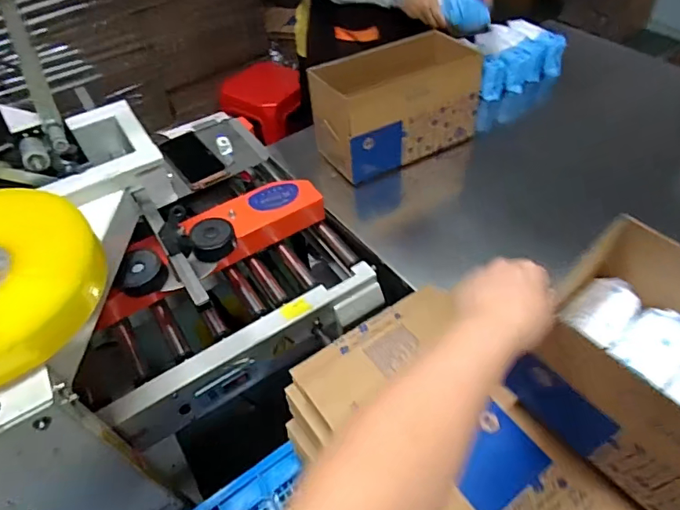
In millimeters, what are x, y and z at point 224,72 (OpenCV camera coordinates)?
(-463, -738, 1919)

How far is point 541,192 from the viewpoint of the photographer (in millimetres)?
1509

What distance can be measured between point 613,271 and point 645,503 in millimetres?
252

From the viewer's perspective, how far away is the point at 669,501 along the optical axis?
17.74 inches

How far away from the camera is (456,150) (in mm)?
1087

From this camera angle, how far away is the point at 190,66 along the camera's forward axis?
1.83 m

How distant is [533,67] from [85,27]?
141.3cm

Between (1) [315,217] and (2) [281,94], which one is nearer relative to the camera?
(1) [315,217]

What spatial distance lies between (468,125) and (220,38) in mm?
1224

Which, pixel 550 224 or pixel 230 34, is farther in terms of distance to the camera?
pixel 230 34

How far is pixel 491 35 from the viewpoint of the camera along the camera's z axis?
3.968ft

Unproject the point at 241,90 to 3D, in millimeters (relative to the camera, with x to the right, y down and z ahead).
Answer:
(-383, -642, 1849)

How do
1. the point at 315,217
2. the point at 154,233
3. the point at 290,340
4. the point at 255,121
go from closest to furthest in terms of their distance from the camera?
the point at 154,233, the point at 290,340, the point at 315,217, the point at 255,121

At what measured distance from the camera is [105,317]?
82.1 centimetres

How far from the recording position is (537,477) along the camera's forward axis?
1.870ft

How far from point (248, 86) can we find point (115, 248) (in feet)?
4.29

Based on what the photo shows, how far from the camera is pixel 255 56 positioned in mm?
1972

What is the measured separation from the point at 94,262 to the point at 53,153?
0.26 meters

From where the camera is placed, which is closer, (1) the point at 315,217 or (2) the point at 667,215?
(1) the point at 315,217

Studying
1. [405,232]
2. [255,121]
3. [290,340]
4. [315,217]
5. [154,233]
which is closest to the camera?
[154,233]

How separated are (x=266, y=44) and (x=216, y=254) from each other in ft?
4.74

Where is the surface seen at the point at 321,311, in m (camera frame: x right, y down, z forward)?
(-0.033, 0.103, 0.861)

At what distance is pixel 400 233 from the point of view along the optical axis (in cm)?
110.8
